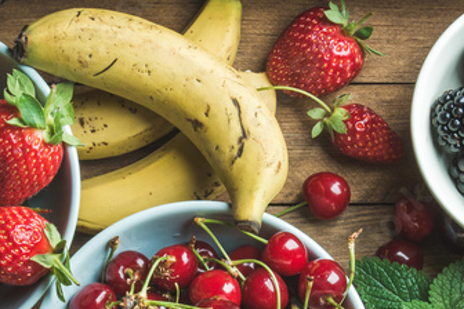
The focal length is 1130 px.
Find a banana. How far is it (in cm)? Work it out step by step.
Pixel: (170, 94)
Endpoints: (51, 14), (286, 171)
Span in the image = √((286 - 51)² + (171 - 14)²) = 283 px
Actual span ≈ 13.3 cm
Distance from the camera = focal length · actual span / span in the image = 1130 · 13.3 / 283 = 53.1 cm
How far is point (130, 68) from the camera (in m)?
0.530
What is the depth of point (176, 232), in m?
0.538
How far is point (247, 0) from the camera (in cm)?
57.0
